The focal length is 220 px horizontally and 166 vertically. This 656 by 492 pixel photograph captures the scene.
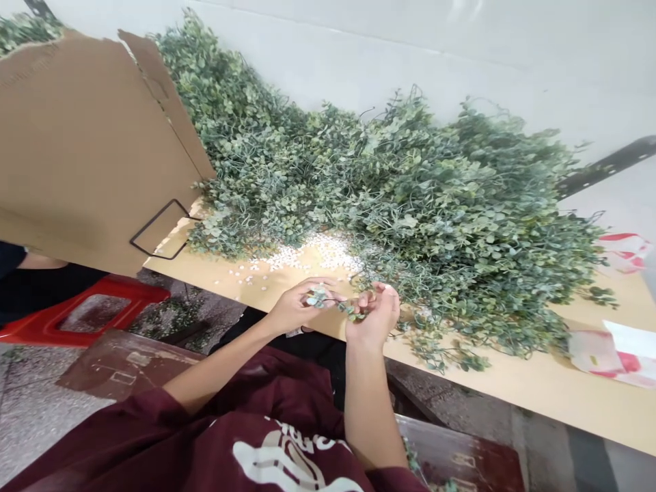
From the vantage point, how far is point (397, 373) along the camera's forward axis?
1063 millimetres

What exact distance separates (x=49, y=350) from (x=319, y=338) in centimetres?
137.7

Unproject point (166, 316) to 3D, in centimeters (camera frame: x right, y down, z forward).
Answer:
(-82.8, 48.1, 101.9)

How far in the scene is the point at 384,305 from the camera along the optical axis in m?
0.354

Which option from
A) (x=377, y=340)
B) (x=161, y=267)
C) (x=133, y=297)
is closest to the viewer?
(x=377, y=340)

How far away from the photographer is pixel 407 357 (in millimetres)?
424

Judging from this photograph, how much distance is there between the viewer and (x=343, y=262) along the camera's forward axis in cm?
50.6

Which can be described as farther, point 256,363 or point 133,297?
point 133,297

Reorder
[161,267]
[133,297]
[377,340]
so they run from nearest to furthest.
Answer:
[377,340] < [161,267] < [133,297]

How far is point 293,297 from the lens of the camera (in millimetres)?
336

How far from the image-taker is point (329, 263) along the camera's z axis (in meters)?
0.497

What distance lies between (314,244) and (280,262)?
100mm

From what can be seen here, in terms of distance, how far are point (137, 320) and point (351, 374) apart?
123.2 centimetres

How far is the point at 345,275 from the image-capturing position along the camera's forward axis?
49.2 cm

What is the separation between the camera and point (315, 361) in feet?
1.604

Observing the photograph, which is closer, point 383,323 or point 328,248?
point 383,323

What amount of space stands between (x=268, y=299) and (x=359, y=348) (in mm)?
201

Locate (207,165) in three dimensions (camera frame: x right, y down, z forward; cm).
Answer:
(-27.3, -23.8, 46.1)

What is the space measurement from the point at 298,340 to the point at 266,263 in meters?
0.295

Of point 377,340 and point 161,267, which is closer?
point 377,340

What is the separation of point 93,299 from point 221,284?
4.169 feet

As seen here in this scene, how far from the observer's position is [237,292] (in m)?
0.422

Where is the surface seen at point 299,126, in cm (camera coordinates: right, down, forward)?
(-7.5, -40.1, 54.3)
